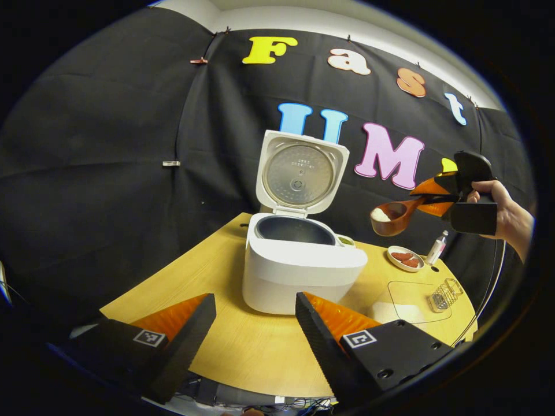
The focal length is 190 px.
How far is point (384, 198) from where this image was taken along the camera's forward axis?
826mm

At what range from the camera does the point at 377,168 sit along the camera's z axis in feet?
2.603

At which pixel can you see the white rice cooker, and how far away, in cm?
(299,271), 27.7 cm

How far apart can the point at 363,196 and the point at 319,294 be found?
26.95 inches

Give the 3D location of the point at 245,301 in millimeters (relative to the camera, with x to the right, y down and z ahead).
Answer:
(-61, 220, 332)

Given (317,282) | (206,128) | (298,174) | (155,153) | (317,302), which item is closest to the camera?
(317,302)

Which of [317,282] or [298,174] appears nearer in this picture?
[317,282]

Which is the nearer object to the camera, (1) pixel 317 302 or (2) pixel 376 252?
(1) pixel 317 302

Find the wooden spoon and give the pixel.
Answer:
(394, 216)

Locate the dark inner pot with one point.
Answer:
[294,230]

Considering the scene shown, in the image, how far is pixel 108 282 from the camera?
49.8cm

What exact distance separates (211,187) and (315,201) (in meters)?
0.566

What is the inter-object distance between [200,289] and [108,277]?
597mm

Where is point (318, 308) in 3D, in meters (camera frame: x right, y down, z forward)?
(0.032, 0.080, 0.111)

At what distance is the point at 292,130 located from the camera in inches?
31.68

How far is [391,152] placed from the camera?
29.73 inches

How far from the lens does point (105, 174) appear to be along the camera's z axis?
461 millimetres

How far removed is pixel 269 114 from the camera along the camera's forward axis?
791 millimetres

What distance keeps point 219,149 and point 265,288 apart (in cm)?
78.3

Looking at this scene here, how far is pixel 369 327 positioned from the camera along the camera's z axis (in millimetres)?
78
